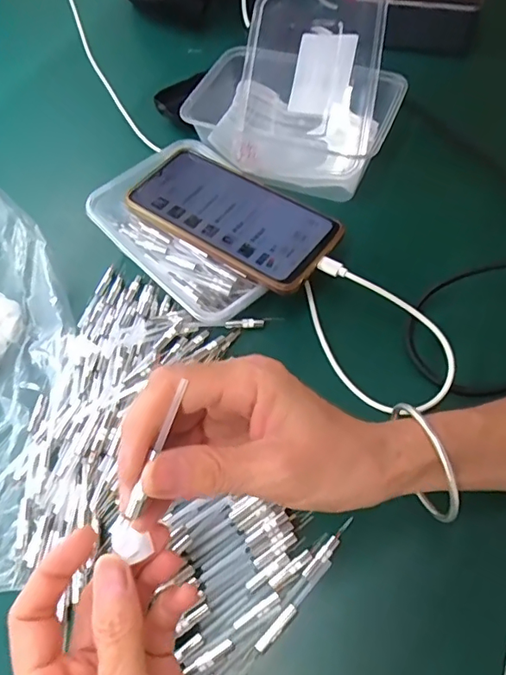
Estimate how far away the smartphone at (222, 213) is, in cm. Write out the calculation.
Edges: (144, 178), (317, 266)
Real size parallel to the image plane: about 14.9 cm
Size in the image = sqrt((317 - 144)^2 + (266 - 178)^2) = 194 px
Focal length: about 520 px
Depth = focal length * real size / size in the image = 520 * 14.9 / 194 = 39.9 cm
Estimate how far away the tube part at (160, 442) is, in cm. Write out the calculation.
Edges: (186, 380), (128, 520)
Real size parallel to the image plane: about 6.2 cm
Size in the image = sqrt((186 - 128)^2 + (520 - 380)^2) = 152 px
Depth = focal length * real size / size in the image = 520 * 6.2 / 152 = 21.2 cm
